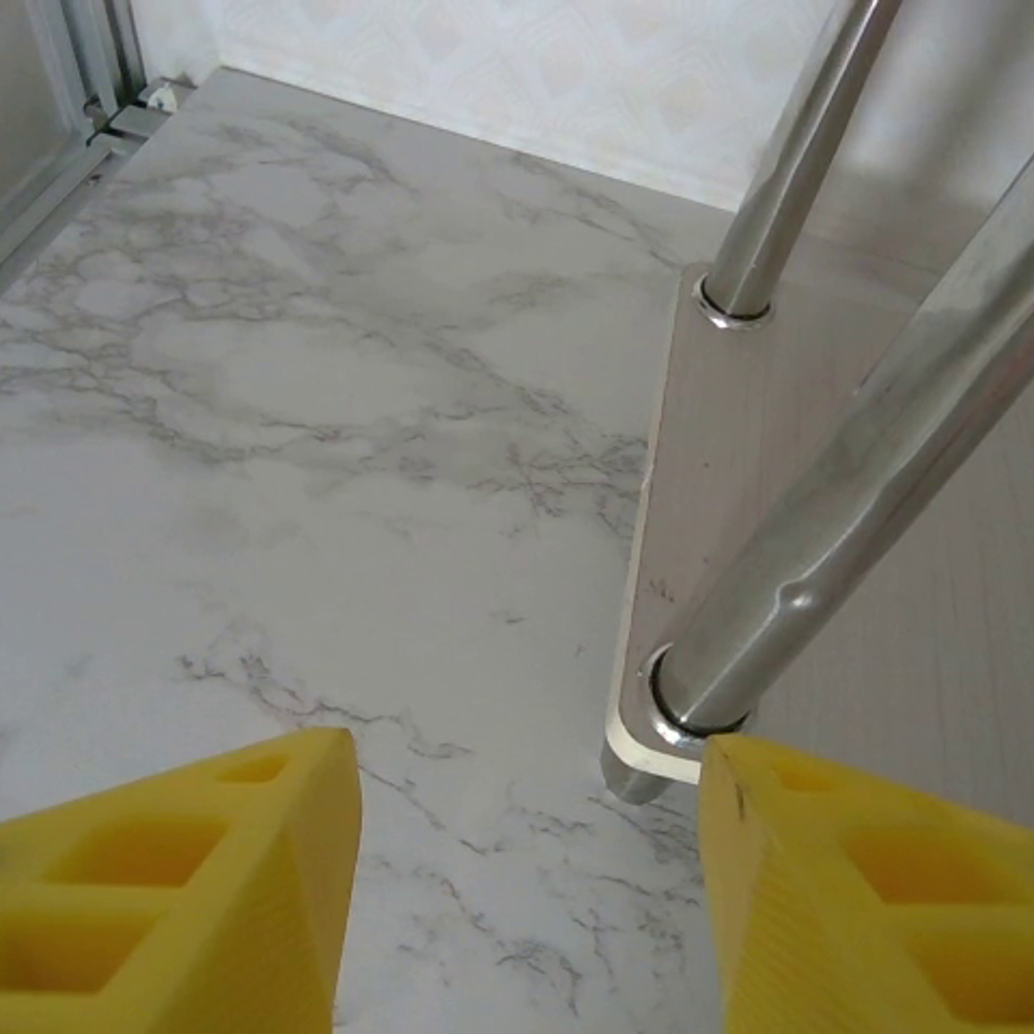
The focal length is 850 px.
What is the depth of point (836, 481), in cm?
14.2
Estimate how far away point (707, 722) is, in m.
0.211
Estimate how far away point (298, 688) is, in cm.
27.4
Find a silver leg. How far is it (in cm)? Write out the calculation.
Pixel: (735, 291)
Edge pixels: (770, 145), (826, 171)
Apparent size = √((826 − 770)² + (171 − 145)²) = 62 px
Physical size ≈ 2.0 cm
Distance from the camera = focal length × physical size ÷ apparent size = 850 × 2.0 ÷ 62 = 27.4 cm
